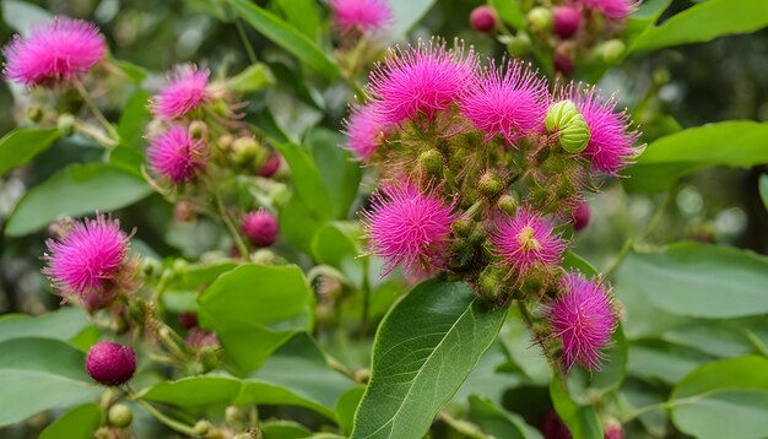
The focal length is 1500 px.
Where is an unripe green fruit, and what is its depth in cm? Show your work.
Position in the image: (568, 125)
Edge pixels: (555, 103), (582, 150)
Size in the image = sqrt((582 - 555)**2 + (150 - 103)**2) = 54 px
Actual size ~ 1.2 cm
Depth = focal length * actual size / size in the image = 1500 * 1.2 / 54 = 33.3 cm
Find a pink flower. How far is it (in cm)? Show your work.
Position in the image: (420, 82)
Edge pixels: (372, 103), (474, 58)
Size in the image = sqrt((474 - 372)**2 + (103 - 58)**2) = 111 px
Actual size ~ 2.5 cm
Depth = focal length * actual size / size in the image = 1500 * 2.5 / 111 = 33.8 cm
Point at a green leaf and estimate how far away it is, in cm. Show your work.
Position in the image: (75, 195)
Edge pixels: (9, 218), (141, 179)
Size in the image = sqrt((141 - 9)**2 + (218 - 179)**2) = 138 px
Actual size ~ 4.2 cm
Depth = focal length * actual size / size in the image = 1500 * 4.2 / 138 = 45.7 cm
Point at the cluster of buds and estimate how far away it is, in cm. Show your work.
Position in the image: (488, 182)
Edge pixels: (390, 54), (611, 331)
Size in the image = sqrt((611 - 390)**2 + (331 - 54)**2) = 354 px
Actual size ~ 8.0 cm
Depth = focal length * actual size / size in the image = 1500 * 8.0 / 354 = 33.9 cm
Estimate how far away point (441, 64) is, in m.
0.343
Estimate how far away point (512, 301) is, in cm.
33.8
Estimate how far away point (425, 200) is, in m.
0.336
